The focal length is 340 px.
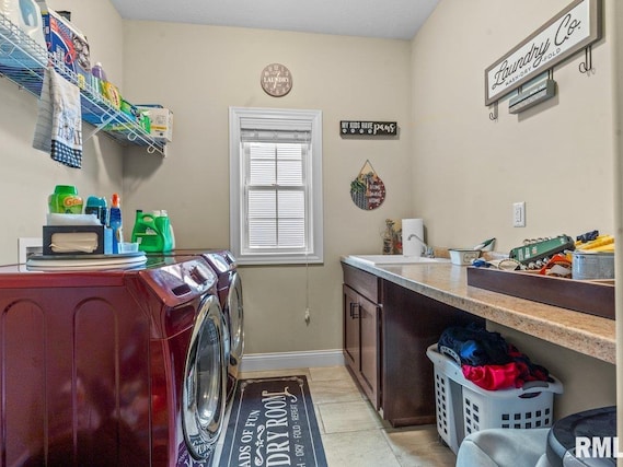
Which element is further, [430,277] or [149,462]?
[430,277]

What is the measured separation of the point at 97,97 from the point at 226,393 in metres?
1.60

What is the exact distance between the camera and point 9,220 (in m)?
1.45

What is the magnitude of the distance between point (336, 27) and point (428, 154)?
49.3 inches

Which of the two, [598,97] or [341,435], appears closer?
[598,97]

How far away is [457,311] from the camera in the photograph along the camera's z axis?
1909 mm

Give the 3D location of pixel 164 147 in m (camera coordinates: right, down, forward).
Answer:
(-1.12, -0.66, 2.63)

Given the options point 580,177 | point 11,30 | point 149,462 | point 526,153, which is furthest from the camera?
point 526,153

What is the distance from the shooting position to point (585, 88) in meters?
1.32

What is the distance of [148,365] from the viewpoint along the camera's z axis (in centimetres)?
92

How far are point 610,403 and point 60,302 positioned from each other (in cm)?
184

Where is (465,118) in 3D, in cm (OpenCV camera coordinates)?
(96, -72, 213)

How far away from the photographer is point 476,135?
202 cm

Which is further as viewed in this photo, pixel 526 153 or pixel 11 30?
pixel 526 153

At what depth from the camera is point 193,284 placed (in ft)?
3.88

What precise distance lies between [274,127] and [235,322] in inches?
60.8

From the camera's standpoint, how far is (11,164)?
1445mm

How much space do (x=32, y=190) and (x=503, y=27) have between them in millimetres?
2443

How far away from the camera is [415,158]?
2860 mm

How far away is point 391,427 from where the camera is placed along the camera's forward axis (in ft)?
6.17

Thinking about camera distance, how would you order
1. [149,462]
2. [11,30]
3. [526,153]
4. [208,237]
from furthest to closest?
[208,237] > [526,153] > [11,30] > [149,462]

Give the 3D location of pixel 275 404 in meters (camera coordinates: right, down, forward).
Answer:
(-0.23, 1.09, 2.19)

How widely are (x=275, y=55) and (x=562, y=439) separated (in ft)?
9.46
